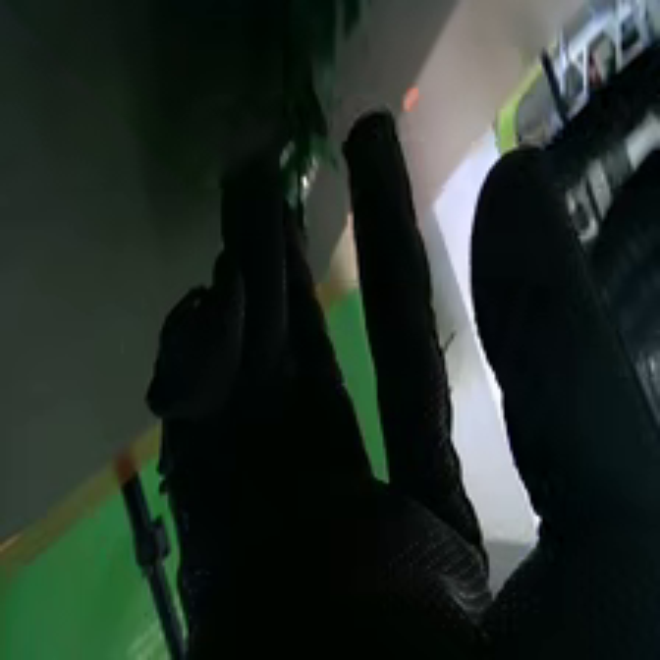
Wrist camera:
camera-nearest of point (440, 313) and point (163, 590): Point (163, 590)
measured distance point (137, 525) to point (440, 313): 2.85 m
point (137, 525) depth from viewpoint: 0.42 m
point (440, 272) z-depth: 2.93 m
